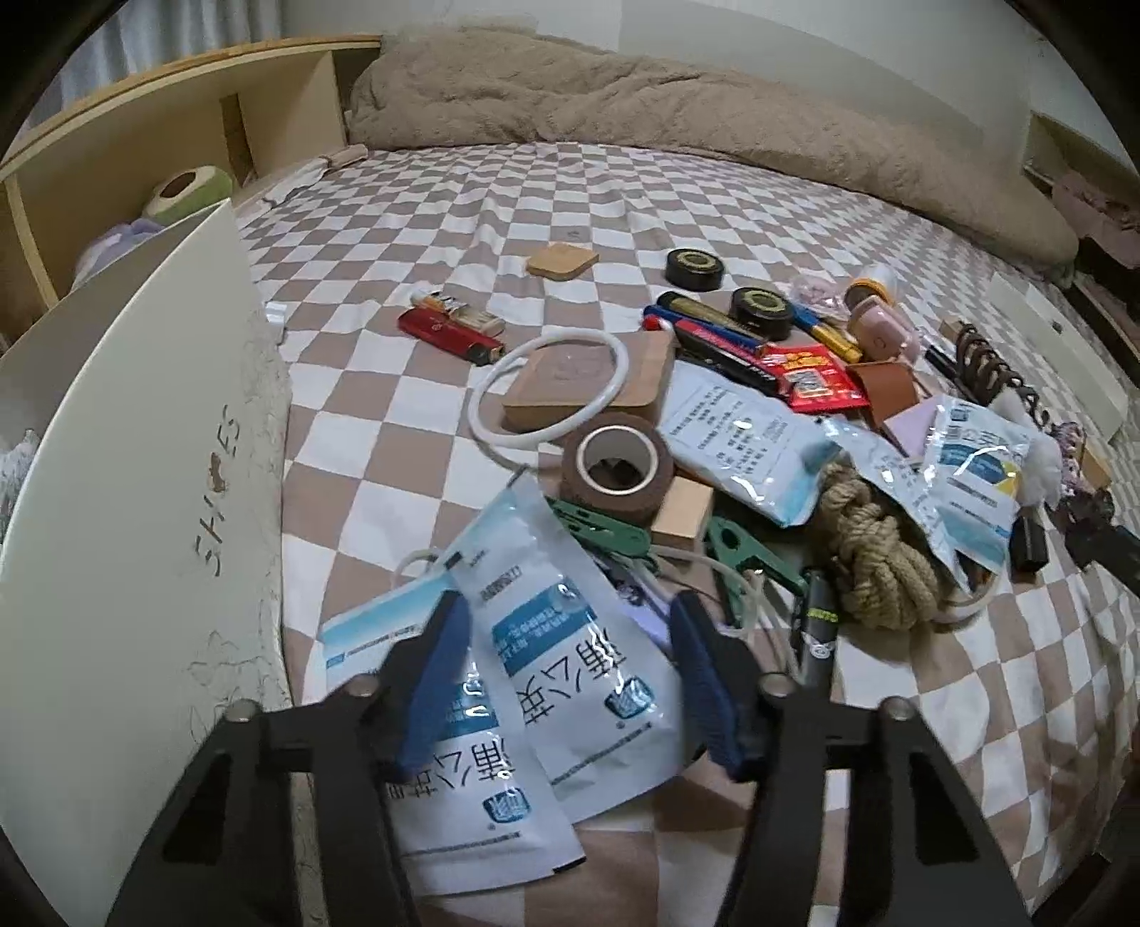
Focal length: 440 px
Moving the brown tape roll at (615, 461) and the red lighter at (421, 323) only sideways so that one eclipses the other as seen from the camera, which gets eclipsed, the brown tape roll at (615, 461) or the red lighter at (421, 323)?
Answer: the red lighter
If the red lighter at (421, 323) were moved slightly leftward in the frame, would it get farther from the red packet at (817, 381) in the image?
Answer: yes
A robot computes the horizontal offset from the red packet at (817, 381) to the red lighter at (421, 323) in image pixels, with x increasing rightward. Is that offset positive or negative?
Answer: negative
